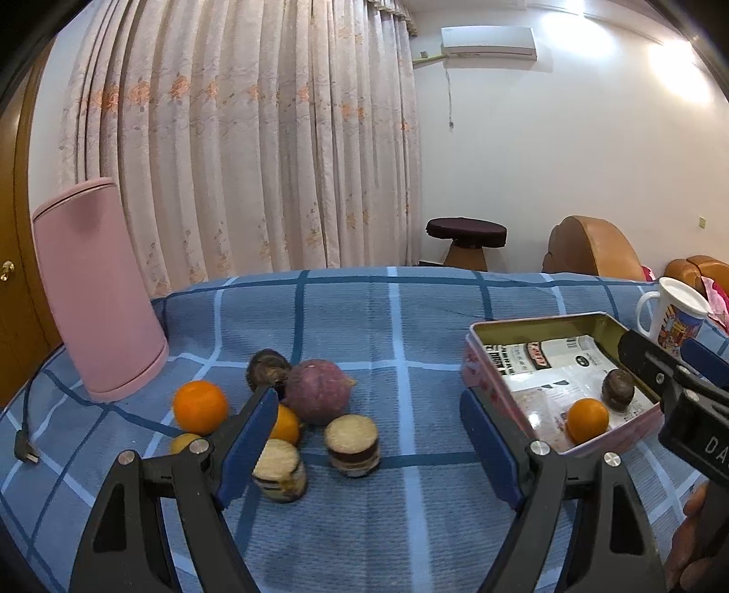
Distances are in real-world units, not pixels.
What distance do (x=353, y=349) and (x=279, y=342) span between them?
80mm

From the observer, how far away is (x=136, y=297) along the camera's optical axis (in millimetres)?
231

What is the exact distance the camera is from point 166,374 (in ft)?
0.817

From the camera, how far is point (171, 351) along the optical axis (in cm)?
29.1

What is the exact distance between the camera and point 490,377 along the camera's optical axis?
0.621 feet

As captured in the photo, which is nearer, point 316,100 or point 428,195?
point 316,100

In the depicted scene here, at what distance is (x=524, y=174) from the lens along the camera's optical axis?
1.876m

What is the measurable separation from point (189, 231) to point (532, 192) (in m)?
2.420

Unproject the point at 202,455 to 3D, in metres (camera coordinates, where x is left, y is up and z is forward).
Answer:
(0.048, -0.041, 0.064)

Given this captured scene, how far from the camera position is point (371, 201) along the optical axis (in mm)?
1814

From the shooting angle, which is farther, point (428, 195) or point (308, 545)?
point (428, 195)

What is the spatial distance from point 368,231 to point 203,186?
1181 millimetres

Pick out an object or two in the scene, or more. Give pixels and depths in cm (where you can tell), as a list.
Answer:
- blue checked counter (410, 319): 29.3 cm
- small yellow fruit (183, 443)
- pink bin (98, 292)
- smaller orange (284, 424)
- mug (670, 315)
- dark round fruit (268, 367): 22.6 cm

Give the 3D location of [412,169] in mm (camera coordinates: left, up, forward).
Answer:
(-381, 1212, 2116)

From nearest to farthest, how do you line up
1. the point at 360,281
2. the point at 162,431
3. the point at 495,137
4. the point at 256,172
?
the point at 162,431 < the point at 360,281 < the point at 256,172 < the point at 495,137

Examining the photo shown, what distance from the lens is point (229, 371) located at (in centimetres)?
26.2

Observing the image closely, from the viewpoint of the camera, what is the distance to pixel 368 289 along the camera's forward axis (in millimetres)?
305

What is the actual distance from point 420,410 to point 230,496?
0.569ft
